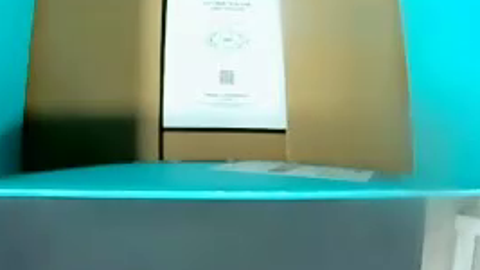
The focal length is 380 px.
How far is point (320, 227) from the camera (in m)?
0.35
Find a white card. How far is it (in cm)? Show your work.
Location: (223, 49)
Opposite edges: (164, 50), (283, 50)
Span in pixels = 283 - 164 = 119 px
Real span ≈ 11.3 cm
Depth = focal length * real span / span in pixels = 380 * 11.3 / 119 = 36.1 cm
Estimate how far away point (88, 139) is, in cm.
34.3
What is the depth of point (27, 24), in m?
0.33
